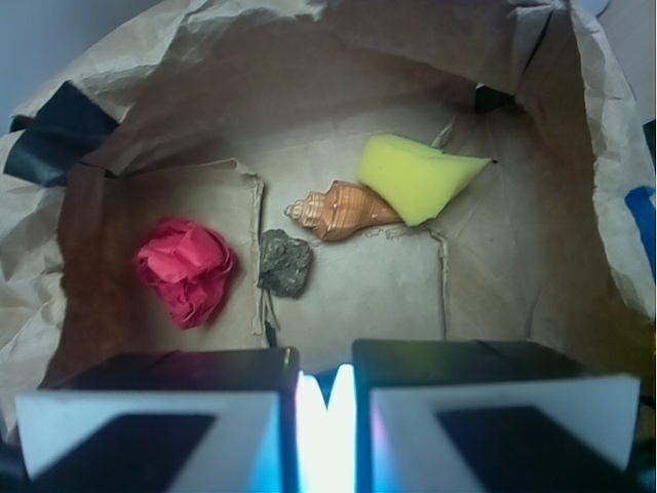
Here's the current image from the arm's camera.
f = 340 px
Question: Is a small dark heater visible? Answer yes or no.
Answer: No.

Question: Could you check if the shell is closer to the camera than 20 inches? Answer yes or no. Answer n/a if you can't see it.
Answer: Yes.

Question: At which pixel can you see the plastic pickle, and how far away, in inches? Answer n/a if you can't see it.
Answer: n/a

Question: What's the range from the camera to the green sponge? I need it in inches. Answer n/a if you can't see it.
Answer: 6.7 inches.

